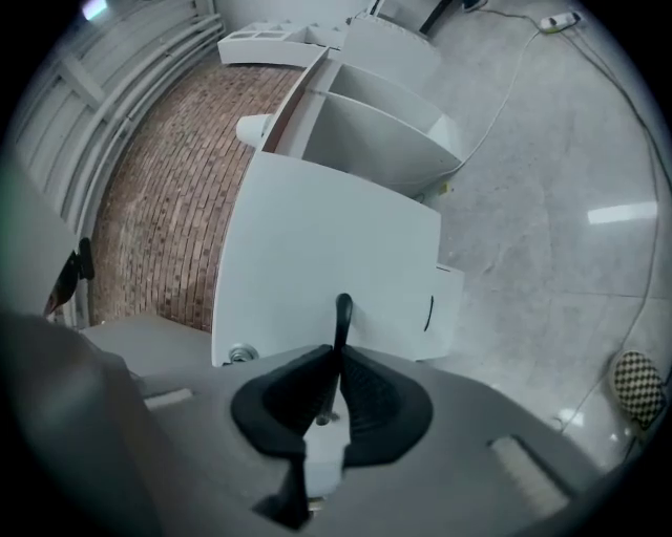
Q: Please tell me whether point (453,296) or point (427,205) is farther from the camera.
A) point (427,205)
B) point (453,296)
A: A) point (427,205)
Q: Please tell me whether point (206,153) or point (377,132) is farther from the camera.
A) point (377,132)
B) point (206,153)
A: B) point (206,153)
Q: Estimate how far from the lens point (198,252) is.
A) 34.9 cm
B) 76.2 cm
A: B) 76.2 cm
